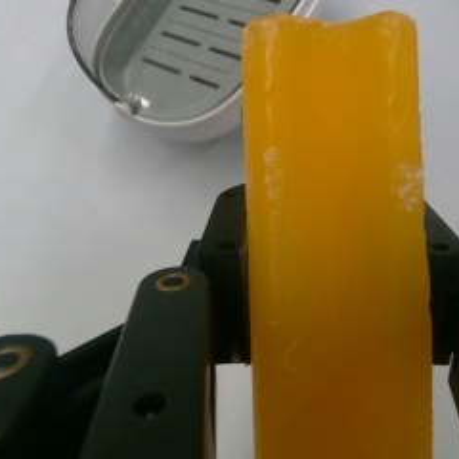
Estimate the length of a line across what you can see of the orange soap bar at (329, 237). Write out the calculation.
Real span ≈ 3.3 cm
Endpoints: (249, 240), (423, 234)
Apparent span = √((423 - 249)² + (240 - 234)²) = 174 px
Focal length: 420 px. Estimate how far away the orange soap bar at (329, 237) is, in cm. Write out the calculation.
Depth = focal length · real span / apparent span = 420 · 3.3 / 174 = 8.0 cm
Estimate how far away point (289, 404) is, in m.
0.08
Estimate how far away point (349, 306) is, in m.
0.08
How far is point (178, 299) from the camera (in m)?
0.07
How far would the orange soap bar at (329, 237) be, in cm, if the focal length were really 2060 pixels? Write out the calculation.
Depth = focal length · real span / apparent span = 2060 · 3.3 / 174 = 39.1 cm
